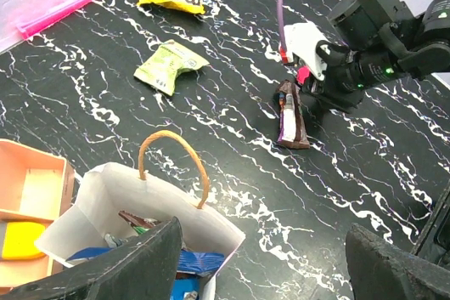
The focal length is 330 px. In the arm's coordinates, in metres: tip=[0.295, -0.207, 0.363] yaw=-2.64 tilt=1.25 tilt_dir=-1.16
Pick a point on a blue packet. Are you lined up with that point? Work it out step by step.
Blue packet: pixel (199, 263)
Spot straight below the gripper: (213, 273)
Gap right in the picture: about -0.013 m
Gap up in the picture: about 0.007 m
Picture right, in the arm's axes = (cos(yaw), sin(yaw)) = (cos(-2.64), sin(-2.64)) = (-0.877, -0.481)
Picture up, in the arm's axes = (-sin(yaw), cos(yaw)) = (0.481, -0.877)
Move = gap right * picture right + gap up * picture up = -0.013 * (-0.877, -0.481) + 0.007 * (0.481, -0.877) = (0.015, 0.000) m
New position = tip + move = (0.295, -0.207) + (0.015, 0.000) = (0.310, -0.207) m
Length of the move = sqrt(0.015^2 + 0.000^2) = 0.015 m
Lined up (within 0.02 m)? 0.015 < 0.02, so yes
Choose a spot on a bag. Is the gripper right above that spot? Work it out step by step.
Bag: pixel (112, 189)
Spot straight below the gripper: (213, 273)
Gap right in the picture: about -0.099 m
Gap up in the picture: about 0.075 m
Picture right, in the arm's axes = (cos(yaw), sin(yaw)) = (cos(-2.64), sin(-2.64)) = (-0.877, -0.481)
Picture up, in the arm's axes = (-sin(yaw), cos(yaw)) = (0.481, -0.877)
Move = gap right * picture right + gap up * picture up = -0.099 * (-0.877, -0.481) + 0.075 * (0.481, -0.877) = (0.123, -0.018) m
New position = tip + move = (0.295, -0.207) + (0.123, -0.018) = (0.418, -0.225) m
Length of the move = sqrt(0.123^2 + (-0.018)^2) = 0.124 m
Lined up (within 0.02 m)? 0.124 >= 0.02, so no
